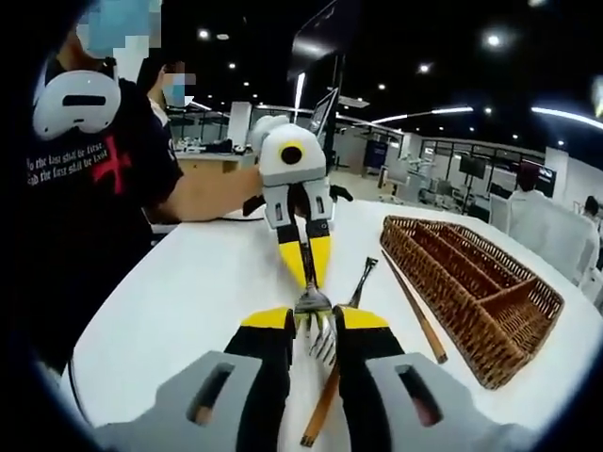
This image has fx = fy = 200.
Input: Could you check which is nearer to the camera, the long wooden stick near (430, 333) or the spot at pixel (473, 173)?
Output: The long wooden stick near (430, 333).
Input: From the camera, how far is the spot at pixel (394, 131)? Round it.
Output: 524cm.
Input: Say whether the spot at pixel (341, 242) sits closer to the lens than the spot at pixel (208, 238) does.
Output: No.
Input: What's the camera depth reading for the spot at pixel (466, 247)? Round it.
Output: 31cm.
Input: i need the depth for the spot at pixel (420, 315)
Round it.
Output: 18cm.
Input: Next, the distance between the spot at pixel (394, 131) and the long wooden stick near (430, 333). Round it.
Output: 626cm.
